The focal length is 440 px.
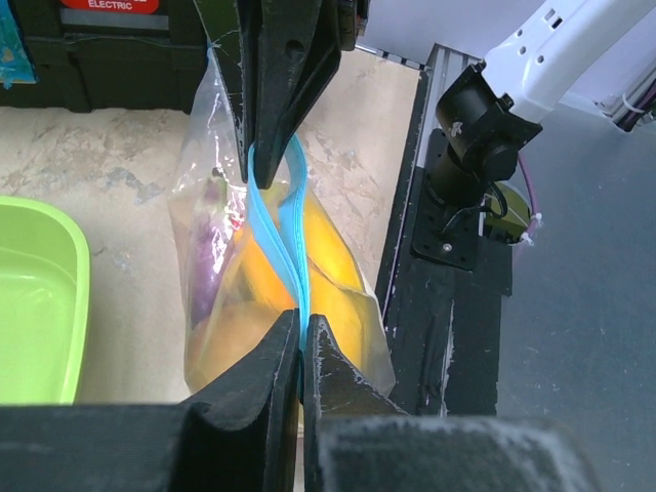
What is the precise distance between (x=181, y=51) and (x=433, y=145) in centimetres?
30.6

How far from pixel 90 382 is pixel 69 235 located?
117 mm

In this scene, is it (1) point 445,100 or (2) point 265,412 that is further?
(1) point 445,100

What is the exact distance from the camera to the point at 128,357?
0.357 meters

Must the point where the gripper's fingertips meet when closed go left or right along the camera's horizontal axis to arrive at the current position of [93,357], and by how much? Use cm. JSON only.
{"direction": "left", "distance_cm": 18.1}

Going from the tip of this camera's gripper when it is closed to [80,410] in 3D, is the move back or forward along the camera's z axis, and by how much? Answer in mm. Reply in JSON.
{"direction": "back", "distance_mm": 115}

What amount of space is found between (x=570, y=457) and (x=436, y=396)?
0.380 meters

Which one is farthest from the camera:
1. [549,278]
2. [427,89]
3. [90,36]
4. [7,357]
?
[427,89]

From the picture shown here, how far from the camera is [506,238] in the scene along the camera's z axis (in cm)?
49.5

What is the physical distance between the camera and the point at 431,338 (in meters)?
0.414

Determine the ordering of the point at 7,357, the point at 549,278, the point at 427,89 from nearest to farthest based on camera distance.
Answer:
the point at 7,357
the point at 549,278
the point at 427,89

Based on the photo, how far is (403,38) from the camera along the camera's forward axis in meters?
0.687

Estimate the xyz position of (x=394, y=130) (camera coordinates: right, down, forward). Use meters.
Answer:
(0.085, -0.148, 0.569)

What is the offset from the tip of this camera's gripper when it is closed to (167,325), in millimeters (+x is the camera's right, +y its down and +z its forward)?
(-130, 43, 229)

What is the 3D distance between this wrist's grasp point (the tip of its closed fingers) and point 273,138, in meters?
0.096

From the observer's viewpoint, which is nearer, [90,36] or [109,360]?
[109,360]

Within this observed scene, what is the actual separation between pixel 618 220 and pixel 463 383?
12.82 inches

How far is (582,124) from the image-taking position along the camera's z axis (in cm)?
64.2

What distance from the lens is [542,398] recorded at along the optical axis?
401 mm

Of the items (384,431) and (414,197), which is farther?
(414,197)

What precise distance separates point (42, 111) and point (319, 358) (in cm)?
51.2

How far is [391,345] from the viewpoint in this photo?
40.4 centimetres

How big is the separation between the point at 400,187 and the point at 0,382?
416 millimetres

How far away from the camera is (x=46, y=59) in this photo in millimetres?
393

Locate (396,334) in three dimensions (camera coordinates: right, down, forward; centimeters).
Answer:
(6.3, 8.2, 41.1)

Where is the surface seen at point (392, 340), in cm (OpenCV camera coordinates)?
(5.9, 8.7, 40.7)

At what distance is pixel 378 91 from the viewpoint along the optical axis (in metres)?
0.606
